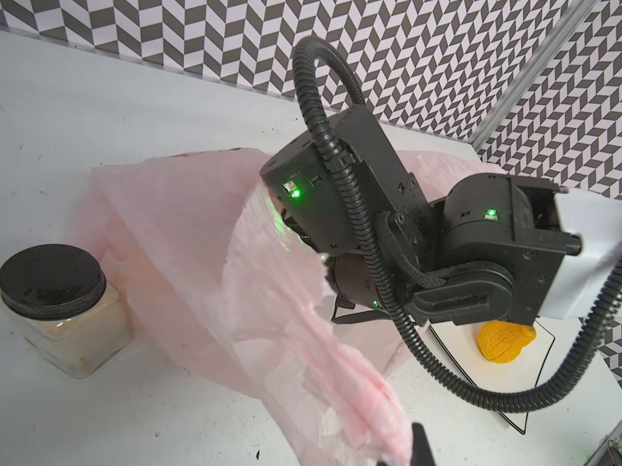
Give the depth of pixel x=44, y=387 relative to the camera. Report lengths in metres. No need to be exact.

0.28 m

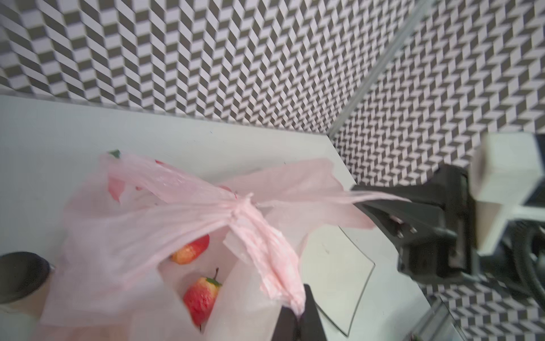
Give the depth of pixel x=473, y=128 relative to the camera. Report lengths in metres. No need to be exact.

0.53 m

